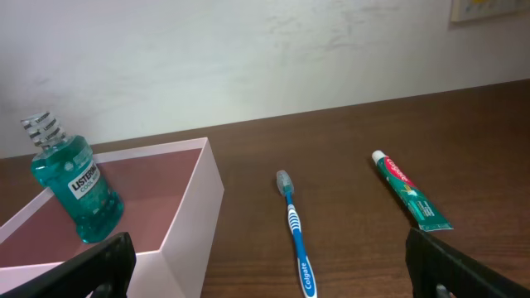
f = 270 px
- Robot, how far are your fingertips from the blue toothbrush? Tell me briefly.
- Straight-line range from the fingertips to the blue toothbrush: 27.3cm.
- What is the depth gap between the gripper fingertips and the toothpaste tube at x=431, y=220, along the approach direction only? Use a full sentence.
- Counting only the direction the gripper points, the toothpaste tube is ahead of the jaw tips by 15.4cm.
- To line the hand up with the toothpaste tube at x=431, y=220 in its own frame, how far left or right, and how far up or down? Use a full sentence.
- Aligning the claw with the toothpaste tube at x=431, y=220 in the gripper's own frame takes 17.8cm right and 11.6cm down.
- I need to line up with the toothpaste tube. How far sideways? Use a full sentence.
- The side-to-side move that centers the gripper on the toothpaste tube is 17.8cm right.
